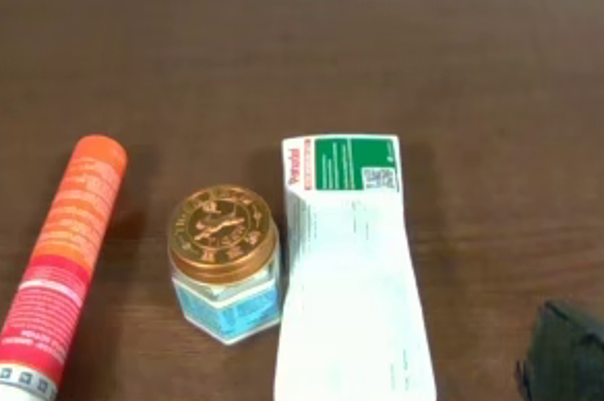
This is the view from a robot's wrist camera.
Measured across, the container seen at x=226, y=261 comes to 4 centimeters.
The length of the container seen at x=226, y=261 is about 6 centimeters.
